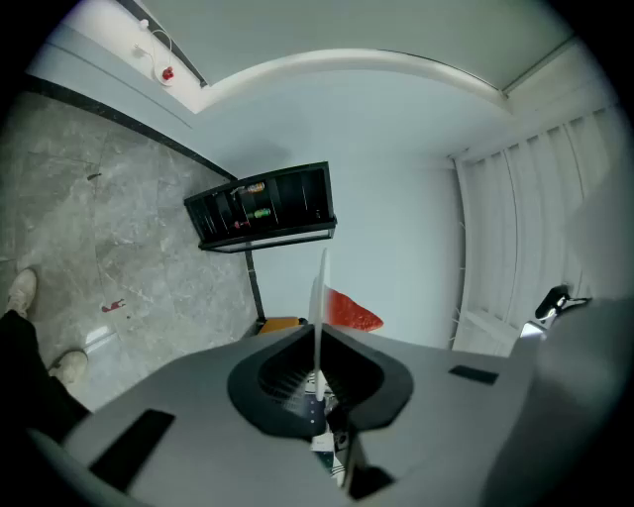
Q1. In this picture, how far from the camera is the wedge at (350, 311)? A rough figure will do.
A1. It's about 14 centimetres away.

Q2. At what distance from the camera does the point at (354, 346) appear? A rough figure will do.
A2. It's roughly 7 centimetres from the lens.

Q3. How far off is the point at (206, 297) from whoever took this picture? A rough figure will do.
A3. It's 104 centimetres away.

Q4. How far is the point at (187, 251) from where the picture was taken? A rough figure will do.
A4. Estimated at 91 centimetres.

Q5. What's the range from the camera to the point at (387, 291)? A rough figure will do.
A5. That's 159 centimetres.

Q6. how far is it the point at (198, 311) to the wedge at (350, 311)
A rough figure will do.
A6. About 129 centimetres apart.

